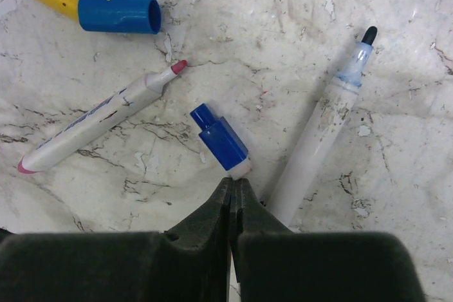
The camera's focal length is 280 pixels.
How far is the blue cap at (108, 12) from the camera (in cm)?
11.5
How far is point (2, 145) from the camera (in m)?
0.16
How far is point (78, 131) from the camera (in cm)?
13.9
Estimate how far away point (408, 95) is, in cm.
12.8
